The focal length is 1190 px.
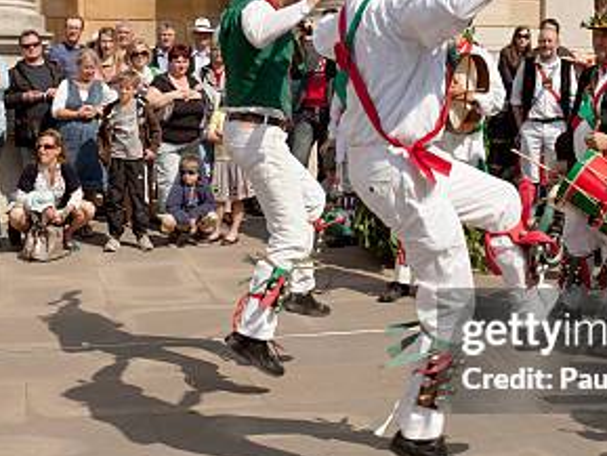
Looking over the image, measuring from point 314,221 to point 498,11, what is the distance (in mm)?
7905

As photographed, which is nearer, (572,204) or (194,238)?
(572,204)

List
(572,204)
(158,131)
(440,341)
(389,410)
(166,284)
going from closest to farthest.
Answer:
(440,341) < (389,410) < (572,204) < (166,284) < (158,131)

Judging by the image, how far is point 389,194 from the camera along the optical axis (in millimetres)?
4670

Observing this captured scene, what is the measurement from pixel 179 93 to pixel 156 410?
19.5 ft

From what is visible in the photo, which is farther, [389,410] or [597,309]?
[597,309]

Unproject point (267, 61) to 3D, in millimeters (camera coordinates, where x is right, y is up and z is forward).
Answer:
(-193, 898, 6456)

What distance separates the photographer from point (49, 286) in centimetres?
915

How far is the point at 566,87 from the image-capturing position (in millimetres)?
10645

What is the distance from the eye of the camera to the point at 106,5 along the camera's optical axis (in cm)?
1524

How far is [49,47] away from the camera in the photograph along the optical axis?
12.3 m

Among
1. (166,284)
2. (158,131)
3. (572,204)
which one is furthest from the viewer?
(158,131)

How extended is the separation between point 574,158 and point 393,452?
441cm

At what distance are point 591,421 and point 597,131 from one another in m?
2.79

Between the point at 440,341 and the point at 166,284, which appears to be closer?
the point at 440,341

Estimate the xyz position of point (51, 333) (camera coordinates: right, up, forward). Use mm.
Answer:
(-1599, -666, 7617)

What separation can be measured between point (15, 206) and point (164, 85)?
190 centimetres

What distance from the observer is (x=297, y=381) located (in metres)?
6.36

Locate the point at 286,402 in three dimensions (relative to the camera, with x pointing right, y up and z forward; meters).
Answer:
(-0.08, -0.87, 5.95)

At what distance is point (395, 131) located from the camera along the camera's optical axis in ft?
15.1

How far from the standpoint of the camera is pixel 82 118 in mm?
11269

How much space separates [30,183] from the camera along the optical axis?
35.4ft

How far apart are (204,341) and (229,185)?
4062 mm
